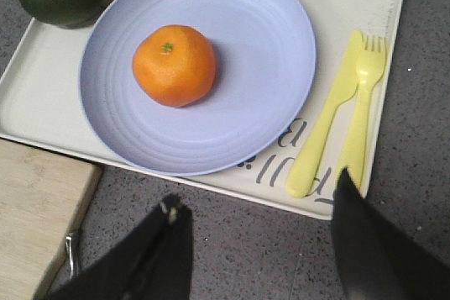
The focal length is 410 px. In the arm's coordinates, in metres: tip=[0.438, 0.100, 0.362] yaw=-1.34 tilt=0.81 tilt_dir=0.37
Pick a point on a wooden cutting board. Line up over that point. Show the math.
Wooden cutting board: pixel (38, 190)
Going straight down, the gripper lands at: (305, 275)
Gap right in the image ≈ -0.230 m
Gap up in the image ≈ 0.075 m
Image right, in the arm's axes = (cos(yaw), sin(yaw)) = (cos(-1.34), sin(-1.34)) = (0.229, -0.973)
Image up, in the arm's axes = (-sin(yaw), cos(yaw)) = (0.973, 0.229)
Move = gap right * image right + gap up * image up = -0.230 * (0.229, -0.973) + 0.075 * (0.973, 0.229) = (0.020, 0.241) m
Target = tip + move = (0.438, 0.100) + (0.020, 0.241) = (0.458, 0.341) m
Distance to move = sqrt(0.020^2 + 0.241^2) = 0.242 m
Lined up before moving (within 0.02 m)? 0.242 >= 0.02, so no
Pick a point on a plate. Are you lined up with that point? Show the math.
Plate: pixel (254, 21)
Going straight down, the gripper lands at: (305, 275)
Gap right in the image ≈ -0.033 m
Gap up in the image ≈ 0.237 m
Image right, in the arm's axes = (cos(yaw), sin(yaw)) = (cos(-1.34), sin(-1.34)) = (0.229, -0.973)
Image up, in the arm's axes = (-sin(yaw), cos(yaw)) = (0.973, 0.229)
Move = gap right * image right + gap up * image up = -0.033 * (0.229, -0.973) + 0.237 * (0.973, 0.229) = (0.223, 0.086) m
Target = tip + move = (0.438, 0.100) + (0.223, 0.086) = (0.661, 0.186) m
Distance to move = sqrt(0.223^2 + 0.086^2) = 0.239 m
Lined up (within 0.02 m)? 0.239 >= 0.02, so no
